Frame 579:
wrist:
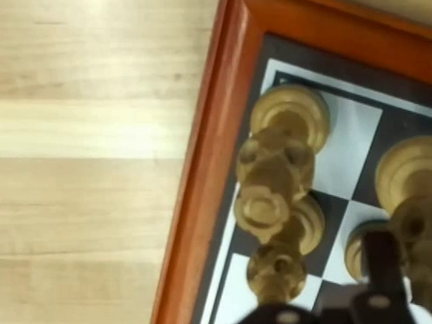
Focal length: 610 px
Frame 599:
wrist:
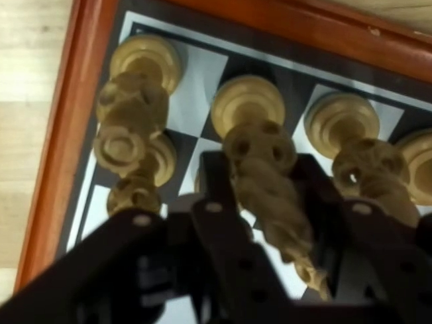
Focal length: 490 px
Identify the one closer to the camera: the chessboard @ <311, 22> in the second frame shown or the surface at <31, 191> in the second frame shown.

the chessboard @ <311, 22> in the second frame shown

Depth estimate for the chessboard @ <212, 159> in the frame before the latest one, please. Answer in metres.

0.250 metres

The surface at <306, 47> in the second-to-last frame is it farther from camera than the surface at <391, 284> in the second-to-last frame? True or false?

true

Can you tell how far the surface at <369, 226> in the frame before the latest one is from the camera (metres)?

0.239 metres

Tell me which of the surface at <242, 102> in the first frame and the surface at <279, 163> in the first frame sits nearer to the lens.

the surface at <279, 163> in the first frame

